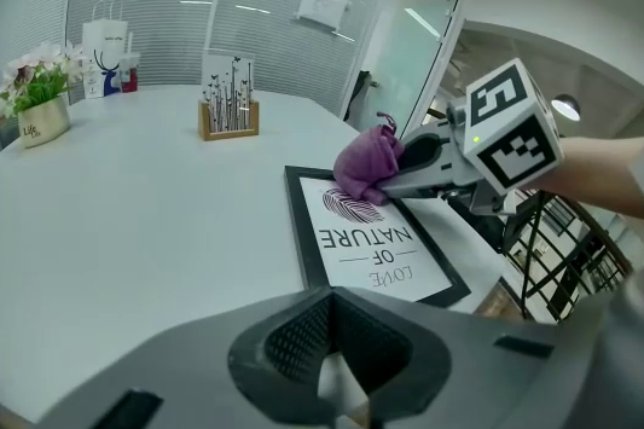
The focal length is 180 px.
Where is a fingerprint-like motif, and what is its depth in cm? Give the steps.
Position in the image: (354, 203)
Opposite edges: (323, 193), (378, 222)
Size in the image = sqrt((378 - 323)^2 + (222 - 193)^2) = 62 px
True size ≈ 7.1 cm
Depth = focal length * true size / size in the image = 180 * 7.1 / 62 = 20.6 cm
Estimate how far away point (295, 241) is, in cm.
15.1
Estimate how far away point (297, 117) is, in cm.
49.5
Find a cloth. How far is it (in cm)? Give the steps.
Position in the image: (366, 162)
Opposite edges: (346, 147), (398, 167)
Size in the image = sqrt((398 - 346)^2 + (167 - 147)^2) = 56 px
True size ≈ 6.6 cm
Depth = focal length * true size / size in the image = 180 * 6.6 / 56 = 21.2 cm
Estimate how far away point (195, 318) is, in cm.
8.1
